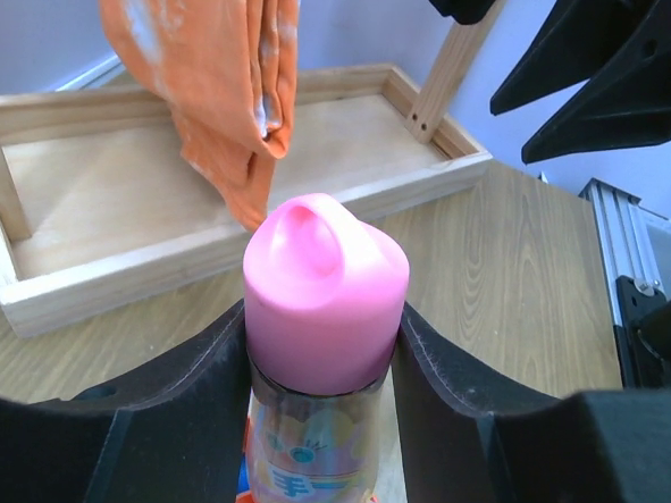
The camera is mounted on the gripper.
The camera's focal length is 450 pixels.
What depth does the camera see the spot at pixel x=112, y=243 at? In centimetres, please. 41.5 centimetres
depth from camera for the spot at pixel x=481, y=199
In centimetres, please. 62.8 centimetres
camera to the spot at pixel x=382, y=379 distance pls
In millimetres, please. 131 millimetres
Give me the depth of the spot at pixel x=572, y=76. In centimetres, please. 29.0 centimetres
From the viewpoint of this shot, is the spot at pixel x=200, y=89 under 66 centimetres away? yes
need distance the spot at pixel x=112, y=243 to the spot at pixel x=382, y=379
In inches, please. 14.3 inches
